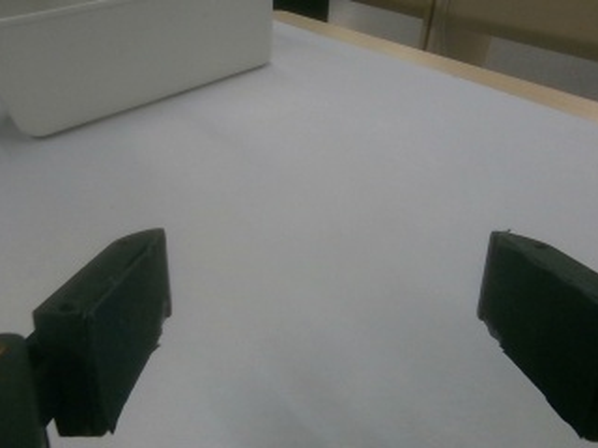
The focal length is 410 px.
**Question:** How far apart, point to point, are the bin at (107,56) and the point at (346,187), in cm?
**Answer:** 22.9cm

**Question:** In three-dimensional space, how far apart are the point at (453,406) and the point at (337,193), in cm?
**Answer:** 15.2cm

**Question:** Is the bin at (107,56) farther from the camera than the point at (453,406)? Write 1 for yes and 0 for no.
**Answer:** 1

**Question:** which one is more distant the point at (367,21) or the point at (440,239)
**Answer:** the point at (367,21)

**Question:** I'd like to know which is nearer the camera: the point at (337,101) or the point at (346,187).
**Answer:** the point at (346,187)

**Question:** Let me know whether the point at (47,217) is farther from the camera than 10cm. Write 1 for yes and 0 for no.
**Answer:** 1

